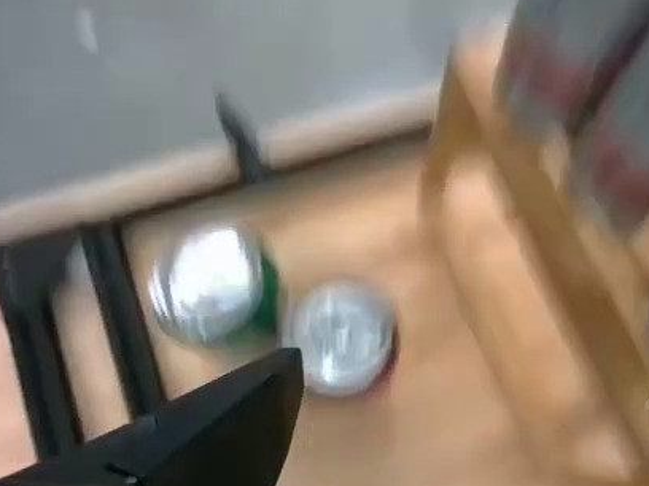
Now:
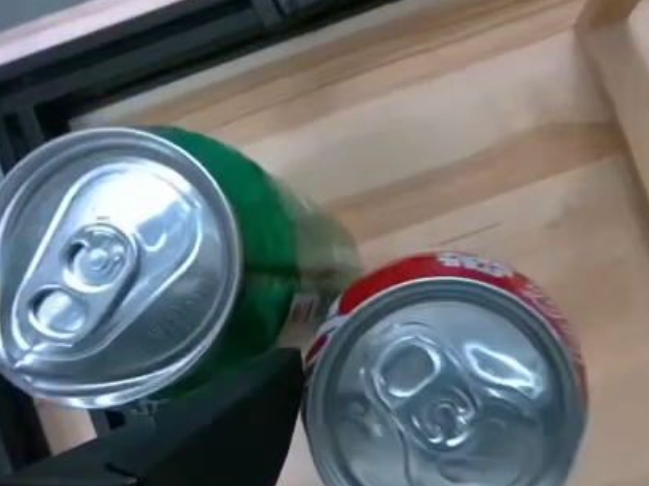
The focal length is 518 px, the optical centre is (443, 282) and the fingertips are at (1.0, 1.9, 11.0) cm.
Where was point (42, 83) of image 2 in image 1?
[115, 218]
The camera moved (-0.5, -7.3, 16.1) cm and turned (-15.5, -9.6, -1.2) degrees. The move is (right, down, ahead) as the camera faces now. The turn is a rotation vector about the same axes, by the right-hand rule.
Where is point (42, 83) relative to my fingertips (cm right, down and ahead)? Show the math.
Same point in image 1: (115, 218)
Lens distortion: small
Corrected for the turn = (115, 218) rotated by (15.5, 9.6, 1.2) degrees = (211, 73)
Disparity in x = 211 - 42 = 169 px
Pixels from centre = 211 - 443 = -232 px
Depth = (focal length * move right - pixels from centre * move ahead) / disparity = (518 * (-0.5) - (-232) * 16.1) / 169 = (-259 - (-3735.2)) / 169 = 3476.2 / 169 = 20.6 cm
Right of the camera: about -16.2 cm
Down from the camera: about -8.0 cm
Offset = (right, down, depth) - fingertips = (-16.2, -8.0, 20.6) - (1.0, 1.9, 11.0) = (-17.2, -9.9, 9.6) cm
Between the fingers? no
